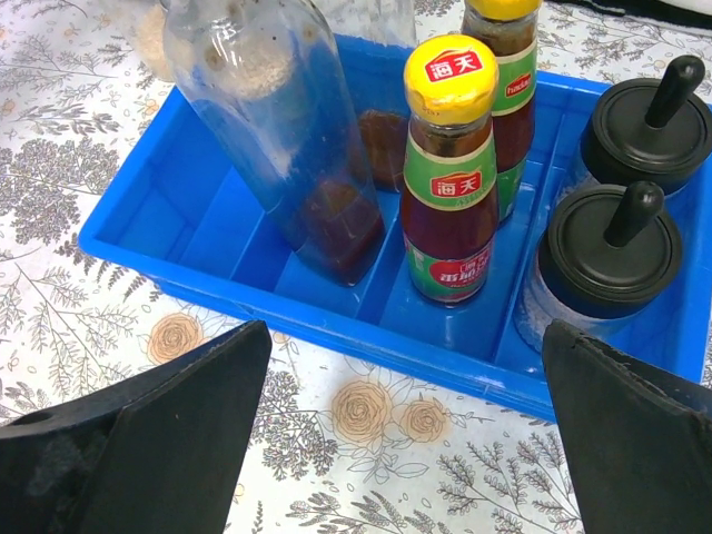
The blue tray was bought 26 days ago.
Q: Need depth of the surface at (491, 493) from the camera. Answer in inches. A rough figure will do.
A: Looks like 11 inches.
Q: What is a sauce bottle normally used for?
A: Storing and pouring sauce
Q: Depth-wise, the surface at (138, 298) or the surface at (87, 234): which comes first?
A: That would be the surface at (87, 234).
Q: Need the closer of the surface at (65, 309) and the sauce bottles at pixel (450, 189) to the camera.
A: The sauce bottles at pixel (450, 189) is nearer the lens.
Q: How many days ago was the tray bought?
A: 26 days ago
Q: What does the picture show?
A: A blue divided tray holding bottles and black-lidded jars sits on a floral-patterned surface, with dark gripper fingers in the foreground.
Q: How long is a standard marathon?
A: A standard marathon is about 42.2 kilometres long.
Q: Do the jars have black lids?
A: Yes, the jars have black lids.
